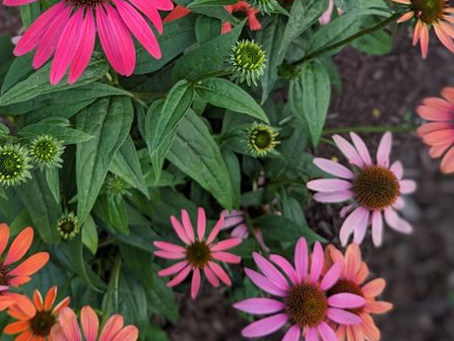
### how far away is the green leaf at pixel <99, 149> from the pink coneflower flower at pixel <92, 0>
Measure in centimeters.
9.2 cm

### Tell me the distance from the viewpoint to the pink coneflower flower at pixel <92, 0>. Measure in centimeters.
56.2 cm

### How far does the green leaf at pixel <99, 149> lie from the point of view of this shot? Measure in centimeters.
60.6 cm

